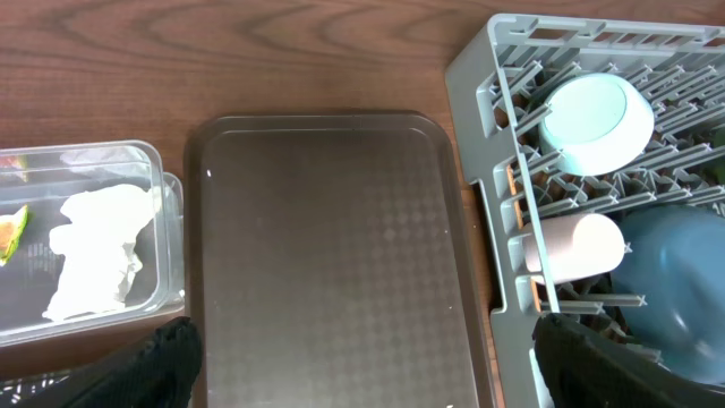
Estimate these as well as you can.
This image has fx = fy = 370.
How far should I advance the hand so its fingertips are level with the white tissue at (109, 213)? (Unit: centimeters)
21.9 cm
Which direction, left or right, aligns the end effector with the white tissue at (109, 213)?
left
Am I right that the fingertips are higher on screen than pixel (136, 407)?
yes
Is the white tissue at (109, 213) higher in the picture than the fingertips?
yes
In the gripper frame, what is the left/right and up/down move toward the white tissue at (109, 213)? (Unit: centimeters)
23.0 cm to the left / 7.9 cm down
